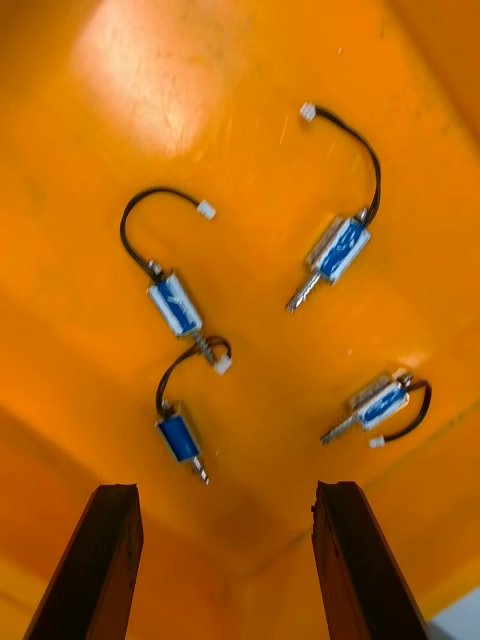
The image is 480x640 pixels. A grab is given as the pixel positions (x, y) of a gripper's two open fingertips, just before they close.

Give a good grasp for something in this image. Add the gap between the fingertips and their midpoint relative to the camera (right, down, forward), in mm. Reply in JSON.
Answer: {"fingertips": [[145, 322], [208, 282]], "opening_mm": 38, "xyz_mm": [-27, -4, 196]}

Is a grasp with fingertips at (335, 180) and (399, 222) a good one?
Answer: No

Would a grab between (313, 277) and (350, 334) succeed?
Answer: No

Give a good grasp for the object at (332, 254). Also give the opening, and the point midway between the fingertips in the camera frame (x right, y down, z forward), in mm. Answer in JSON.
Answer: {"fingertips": [[295, 237], [355, 280]], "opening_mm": 39, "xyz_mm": [48, -25, 196]}

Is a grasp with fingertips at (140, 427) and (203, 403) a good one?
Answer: Yes

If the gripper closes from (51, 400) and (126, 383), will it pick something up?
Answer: No

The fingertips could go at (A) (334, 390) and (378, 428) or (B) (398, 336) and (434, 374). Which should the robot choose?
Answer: A

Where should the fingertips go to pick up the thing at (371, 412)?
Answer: [[336, 362], [390, 438]]

